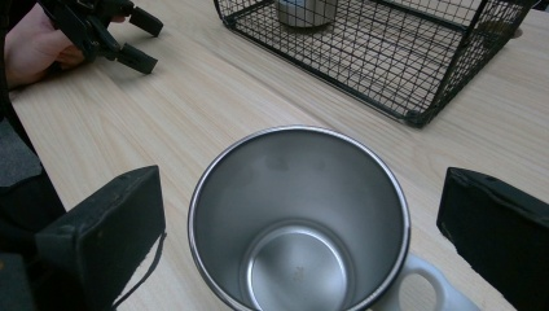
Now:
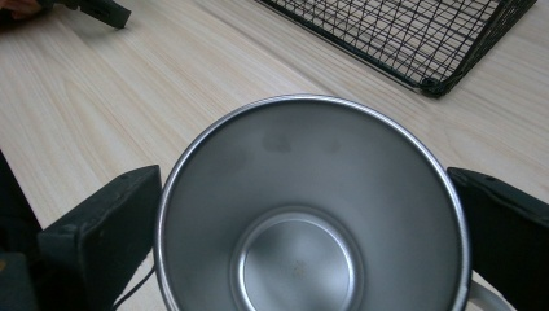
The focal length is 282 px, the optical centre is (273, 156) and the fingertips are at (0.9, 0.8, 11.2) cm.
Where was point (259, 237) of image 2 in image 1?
[264, 248]
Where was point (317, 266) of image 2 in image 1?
[315, 271]
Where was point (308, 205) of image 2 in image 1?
[305, 218]
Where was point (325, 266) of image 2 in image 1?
[321, 271]
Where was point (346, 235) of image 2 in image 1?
[338, 243]
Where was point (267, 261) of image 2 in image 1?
[271, 268]
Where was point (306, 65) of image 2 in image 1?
[305, 101]
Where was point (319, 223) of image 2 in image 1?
[315, 234]
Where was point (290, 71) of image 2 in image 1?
[292, 107]
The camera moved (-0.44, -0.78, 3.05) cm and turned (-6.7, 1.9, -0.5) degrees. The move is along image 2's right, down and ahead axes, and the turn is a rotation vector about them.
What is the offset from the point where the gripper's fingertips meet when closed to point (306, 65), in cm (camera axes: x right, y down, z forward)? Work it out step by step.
Same point in image 1: (305, 101)
Lens distortion: small
Without the rotation = (305, 101) rotated by (6.7, -1.9, 0.5) degrees = (297, 66)
Disparity in x = 297 - 306 = -9 px, too small to triangulate
Depth by eye ≈ 25.9 cm
Right of the camera = (x - centre x) × depth / focal length = (306 - 273) × 25.9 / 282 = 3.0 cm
Down from the camera = (y - centre y) × depth / focal length = (65 - 156) × 25.9 / 282 = -8.4 cm
Offset = (right, down, depth) - fingertips = (3.0, -8.4, 25.9) - (0.9, 0.8, 11.2) = (2.1, -9.2, 14.7) cm
Is that point where the fingertips would close? no
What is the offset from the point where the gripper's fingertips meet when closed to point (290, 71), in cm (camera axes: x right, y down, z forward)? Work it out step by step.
Same point in image 1: (292, 107)
Lens distortion: small
Without the rotation = (292, 107) rotated by (6.7, -1.9, 0.5) degrees = (284, 72)
Disparity in x = 284 - 290 = -6 px, too small to triangulate
Depth by eye ≈ 25.4 cm
Right of the camera = (x - centre x) × depth / focal length = (290 - 273) × 25.4 / 282 = 1.5 cm
Down from the camera = (y - centre y) × depth / focal length = (71 - 156) × 25.4 / 282 = -7.7 cm
Offset = (right, down, depth) - fingertips = (1.5, -7.7, 25.4) - (0.9, 0.8, 11.2) = (0.6, -8.5, 14.2) cm
Is that point where the fingertips would close? no
